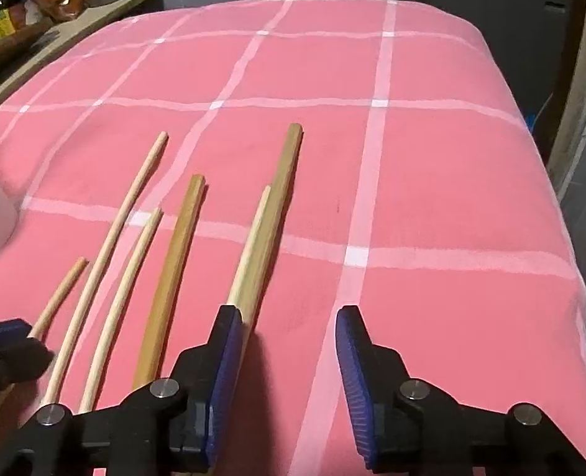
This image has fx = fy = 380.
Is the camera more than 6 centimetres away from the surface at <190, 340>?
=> yes
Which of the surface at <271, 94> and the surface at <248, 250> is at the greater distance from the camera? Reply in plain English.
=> The surface at <271, 94> is farther.
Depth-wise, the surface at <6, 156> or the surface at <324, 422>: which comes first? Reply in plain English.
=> The surface at <324, 422> sits closer.
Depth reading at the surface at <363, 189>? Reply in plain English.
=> About 17.7 centimetres.
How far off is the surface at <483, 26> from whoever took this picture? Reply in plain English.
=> Around 87.1 centimetres.
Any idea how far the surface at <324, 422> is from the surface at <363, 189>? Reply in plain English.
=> It comes to 10.7 centimetres.
